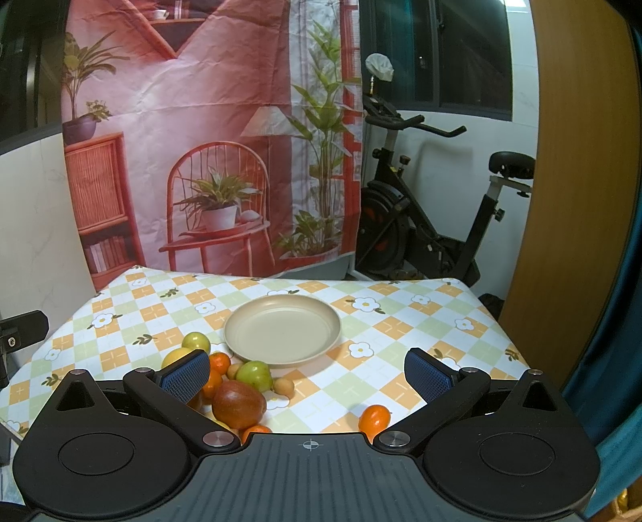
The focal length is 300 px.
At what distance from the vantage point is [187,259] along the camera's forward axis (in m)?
1.055

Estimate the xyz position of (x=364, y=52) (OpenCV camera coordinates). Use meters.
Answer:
(0.379, -1.512, 1.537)

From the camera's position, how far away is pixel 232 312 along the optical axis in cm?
51.9

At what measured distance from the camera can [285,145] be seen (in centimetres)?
110.5

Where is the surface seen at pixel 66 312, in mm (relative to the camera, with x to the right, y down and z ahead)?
(-1094, 147, 1036)

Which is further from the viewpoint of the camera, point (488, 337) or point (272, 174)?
point (272, 174)

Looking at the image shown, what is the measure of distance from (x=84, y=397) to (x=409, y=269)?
1.628 m

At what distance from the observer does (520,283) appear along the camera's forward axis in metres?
0.712

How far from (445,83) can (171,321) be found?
1727 millimetres

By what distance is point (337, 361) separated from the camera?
17.43 inches

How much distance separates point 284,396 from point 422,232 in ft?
3.396

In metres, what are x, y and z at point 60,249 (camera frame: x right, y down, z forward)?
(-1.042, -0.131, 0.946)

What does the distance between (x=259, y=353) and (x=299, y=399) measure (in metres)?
0.111

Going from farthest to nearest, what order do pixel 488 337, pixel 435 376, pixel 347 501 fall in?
pixel 488 337 → pixel 435 376 → pixel 347 501

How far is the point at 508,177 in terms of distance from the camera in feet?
2.980

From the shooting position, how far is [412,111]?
1.483m

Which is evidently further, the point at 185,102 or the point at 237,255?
the point at 237,255

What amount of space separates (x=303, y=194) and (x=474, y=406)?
1.248 m

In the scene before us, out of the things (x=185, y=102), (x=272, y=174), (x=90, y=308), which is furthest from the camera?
(x=272, y=174)

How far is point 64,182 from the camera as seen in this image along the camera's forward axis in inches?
34.00

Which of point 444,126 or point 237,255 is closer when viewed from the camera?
point 237,255

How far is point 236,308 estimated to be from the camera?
58.3 cm

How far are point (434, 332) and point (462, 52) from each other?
1569 mm
